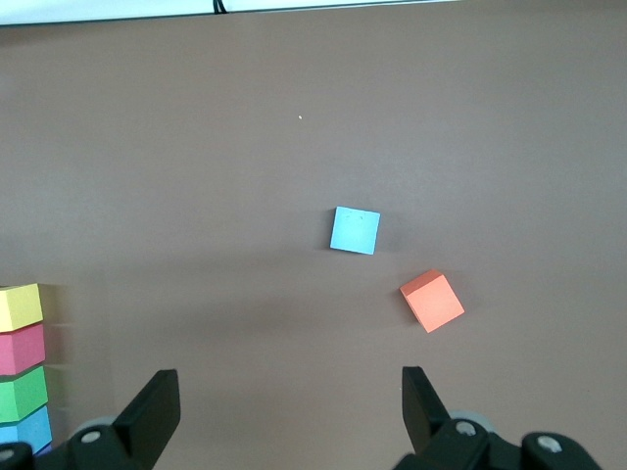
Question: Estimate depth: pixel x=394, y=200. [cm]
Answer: About 58.3 cm

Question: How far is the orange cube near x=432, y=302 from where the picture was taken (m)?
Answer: About 0.532 m

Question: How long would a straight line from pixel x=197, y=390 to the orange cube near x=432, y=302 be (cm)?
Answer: About 39.4 cm

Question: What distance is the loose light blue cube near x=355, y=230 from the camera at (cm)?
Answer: About 53.1 cm

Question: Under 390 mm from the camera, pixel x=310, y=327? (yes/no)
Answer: No

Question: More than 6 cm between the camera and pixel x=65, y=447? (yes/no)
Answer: Yes

